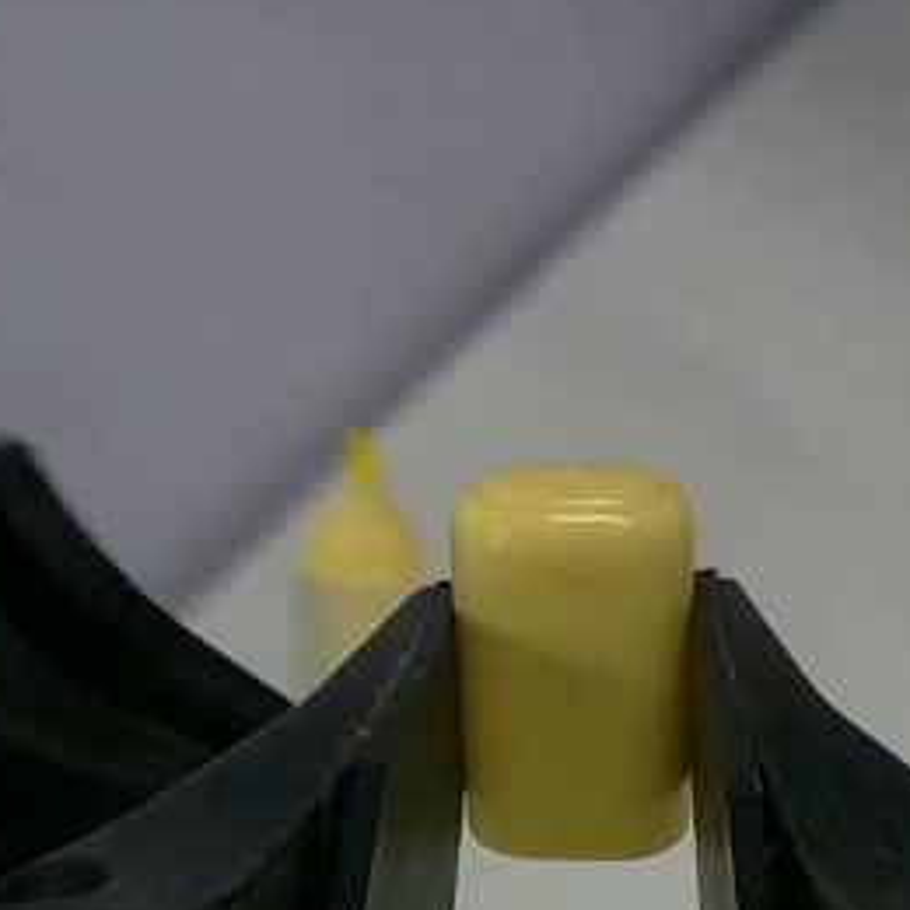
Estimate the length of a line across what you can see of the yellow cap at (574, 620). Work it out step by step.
Physical size ≈ 4.1 cm
Endpoints: (574, 463), (574, 859)
Apparent size = 859 − 463 = 396 px
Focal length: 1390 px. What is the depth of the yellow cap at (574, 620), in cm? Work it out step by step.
Distance = focal length × physical size / apparent size = 1390 × 4.1 / 396 = 14.4 cm
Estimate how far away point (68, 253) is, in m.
0.617
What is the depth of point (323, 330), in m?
0.710
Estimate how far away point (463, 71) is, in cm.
69.8
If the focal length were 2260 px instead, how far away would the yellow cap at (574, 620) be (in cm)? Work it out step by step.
Distance = focal length × physical size / apparent size = 2260 × 4.1 / 396 = 23.4 cm
